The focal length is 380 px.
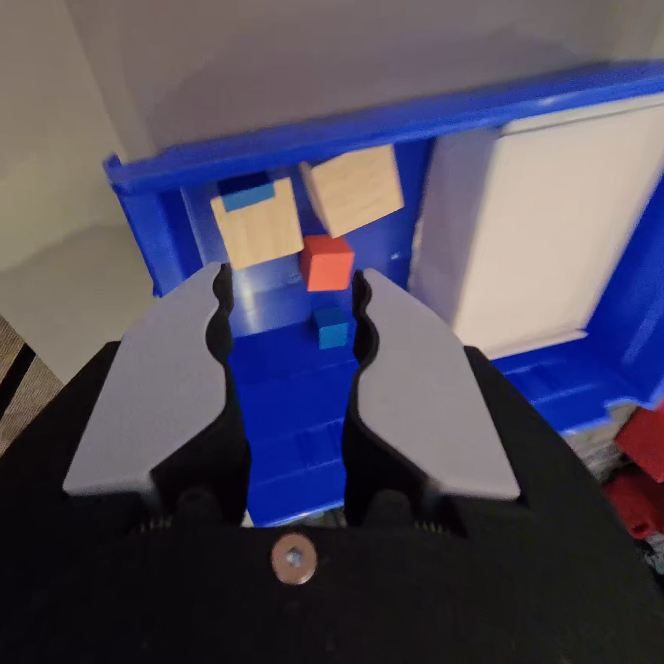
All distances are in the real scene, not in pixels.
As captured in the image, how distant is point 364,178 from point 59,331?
0.207 meters

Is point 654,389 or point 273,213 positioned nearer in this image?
point 273,213

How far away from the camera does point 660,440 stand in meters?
2.238

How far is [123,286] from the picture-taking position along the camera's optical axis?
217 millimetres

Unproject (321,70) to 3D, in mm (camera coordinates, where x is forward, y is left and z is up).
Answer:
(179, 6, 132)

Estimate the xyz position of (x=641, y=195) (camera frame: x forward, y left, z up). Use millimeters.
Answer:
(222, -168, 77)

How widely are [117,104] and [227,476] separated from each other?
17.8cm

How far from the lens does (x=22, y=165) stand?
0.530ft

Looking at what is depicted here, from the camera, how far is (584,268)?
0.248 metres

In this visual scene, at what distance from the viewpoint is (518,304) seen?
252 millimetres

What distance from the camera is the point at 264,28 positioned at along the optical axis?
160mm

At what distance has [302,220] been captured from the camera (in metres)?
0.224

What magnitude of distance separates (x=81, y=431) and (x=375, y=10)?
211 millimetres

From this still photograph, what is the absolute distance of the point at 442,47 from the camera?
190 mm

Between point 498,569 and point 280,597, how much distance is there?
0.093 feet

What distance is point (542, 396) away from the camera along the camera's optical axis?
292 millimetres

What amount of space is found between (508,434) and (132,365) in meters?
0.077

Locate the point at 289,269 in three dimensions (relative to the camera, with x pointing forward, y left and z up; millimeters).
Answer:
(244, 30, 43)

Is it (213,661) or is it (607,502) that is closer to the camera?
(213,661)

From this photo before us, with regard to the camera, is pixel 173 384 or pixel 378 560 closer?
pixel 378 560

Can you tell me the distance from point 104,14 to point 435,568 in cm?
21.4

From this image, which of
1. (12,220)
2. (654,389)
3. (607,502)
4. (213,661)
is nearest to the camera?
(213,661)

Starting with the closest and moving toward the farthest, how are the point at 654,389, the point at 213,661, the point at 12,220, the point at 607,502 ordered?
the point at 213,661 < the point at 607,502 < the point at 12,220 < the point at 654,389
